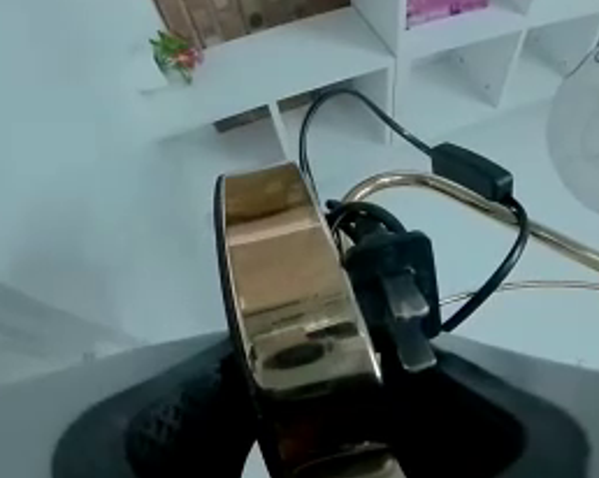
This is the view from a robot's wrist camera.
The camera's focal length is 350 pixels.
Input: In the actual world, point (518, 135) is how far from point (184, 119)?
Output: 955 mm
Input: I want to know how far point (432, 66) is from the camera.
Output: 881 mm
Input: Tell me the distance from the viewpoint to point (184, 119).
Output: 607 mm
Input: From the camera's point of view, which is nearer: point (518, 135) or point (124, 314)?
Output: Point (124, 314)
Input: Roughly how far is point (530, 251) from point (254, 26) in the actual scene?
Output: 935 mm
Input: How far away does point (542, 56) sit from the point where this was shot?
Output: 847 mm
